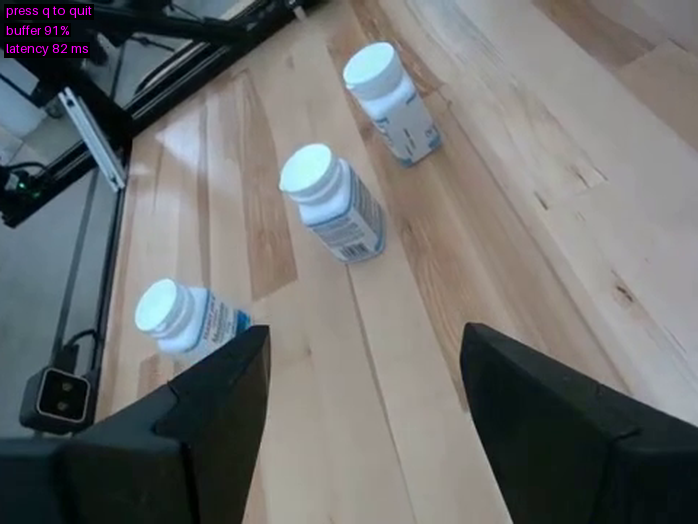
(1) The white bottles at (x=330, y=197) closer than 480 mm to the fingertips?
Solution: yes
